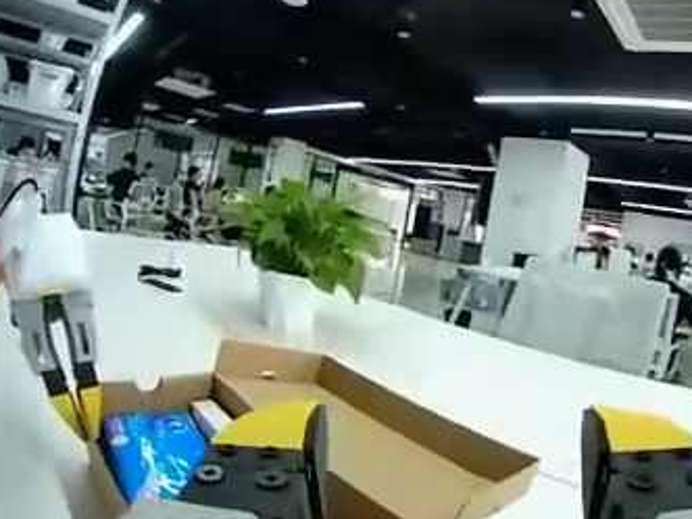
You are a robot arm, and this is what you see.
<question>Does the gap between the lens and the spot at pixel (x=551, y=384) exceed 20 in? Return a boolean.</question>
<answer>True</answer>
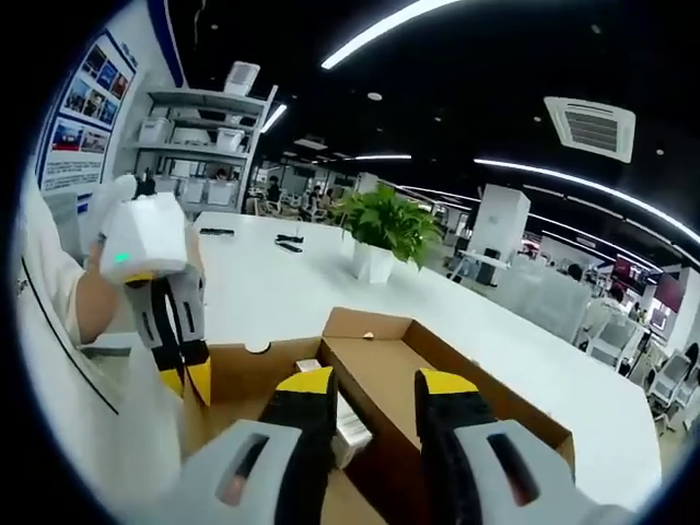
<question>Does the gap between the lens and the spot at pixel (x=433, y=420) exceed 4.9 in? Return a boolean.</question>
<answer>False</answer>
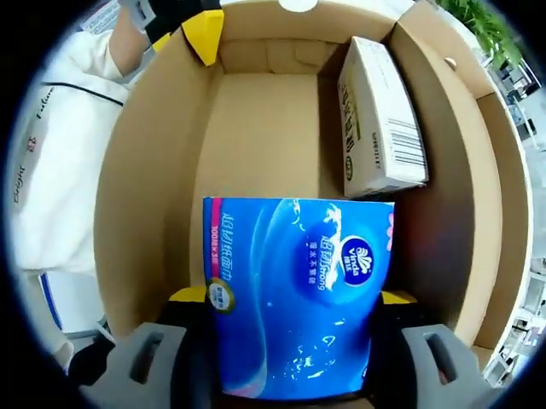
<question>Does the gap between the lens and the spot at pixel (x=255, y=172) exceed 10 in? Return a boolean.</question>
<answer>False</answer>
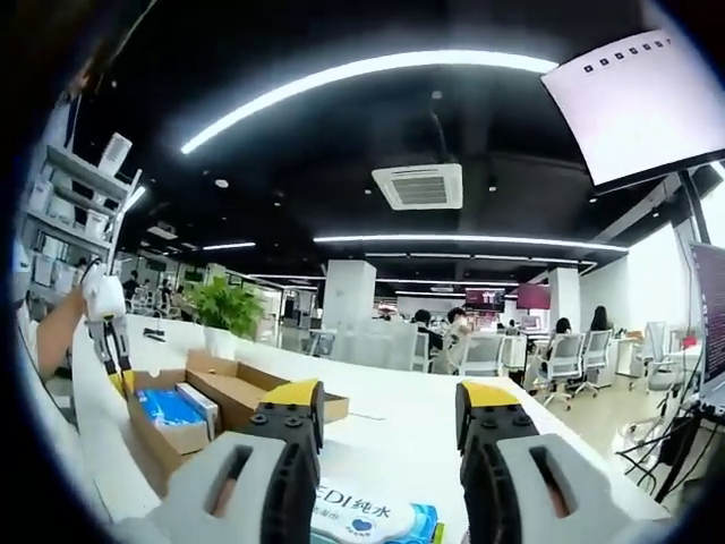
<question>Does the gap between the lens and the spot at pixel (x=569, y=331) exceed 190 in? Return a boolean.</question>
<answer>False</answer>
